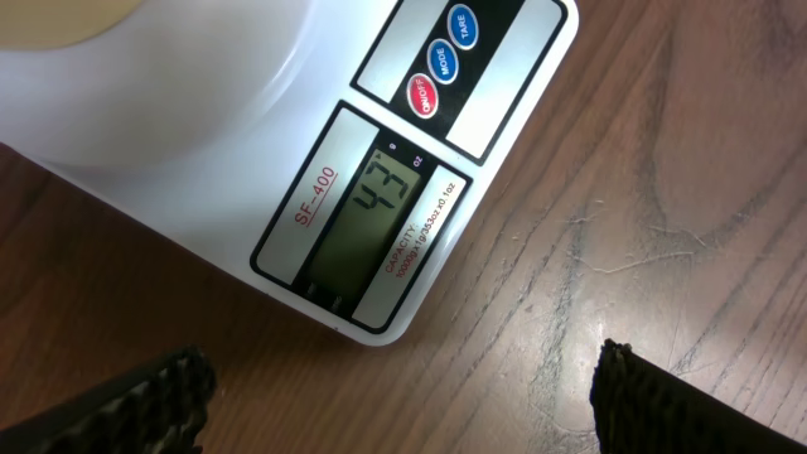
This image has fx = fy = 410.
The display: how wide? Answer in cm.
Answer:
2.0 cm.
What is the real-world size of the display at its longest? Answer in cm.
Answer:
5.2 cm.
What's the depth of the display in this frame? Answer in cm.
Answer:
14.8 cm.
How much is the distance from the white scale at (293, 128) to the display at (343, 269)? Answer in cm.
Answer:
5.3 cm.
